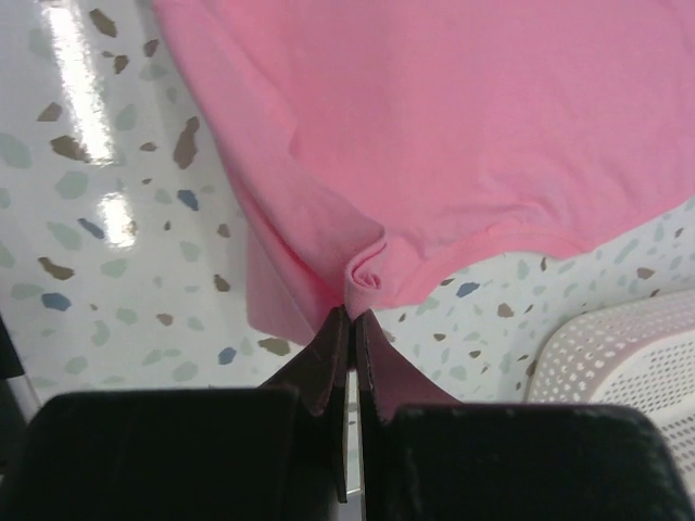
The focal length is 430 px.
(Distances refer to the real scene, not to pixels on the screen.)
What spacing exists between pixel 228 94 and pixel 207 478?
0.808ft

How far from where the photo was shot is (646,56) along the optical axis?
0.330 meters

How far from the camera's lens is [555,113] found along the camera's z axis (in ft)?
1.052

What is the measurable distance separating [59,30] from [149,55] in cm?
4.1

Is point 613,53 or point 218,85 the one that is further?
point 613,53

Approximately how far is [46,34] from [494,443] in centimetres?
27.6

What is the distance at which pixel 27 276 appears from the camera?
252mm

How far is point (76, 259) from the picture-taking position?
0.844ft

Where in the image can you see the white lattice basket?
(619, 359)

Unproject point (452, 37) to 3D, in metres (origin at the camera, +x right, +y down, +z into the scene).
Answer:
(0.061, -0.147, 0.270)

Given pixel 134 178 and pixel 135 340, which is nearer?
pixel 134 178

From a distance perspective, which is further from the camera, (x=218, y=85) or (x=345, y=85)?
(x=345, y=85)

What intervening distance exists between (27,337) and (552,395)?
0.418 m

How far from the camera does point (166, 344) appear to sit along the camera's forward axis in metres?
0.298

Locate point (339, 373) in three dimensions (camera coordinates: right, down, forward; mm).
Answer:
(-4, 23, 91)

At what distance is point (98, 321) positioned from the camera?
0.276m

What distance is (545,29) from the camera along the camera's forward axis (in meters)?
0.292

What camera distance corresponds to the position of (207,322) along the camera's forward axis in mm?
302
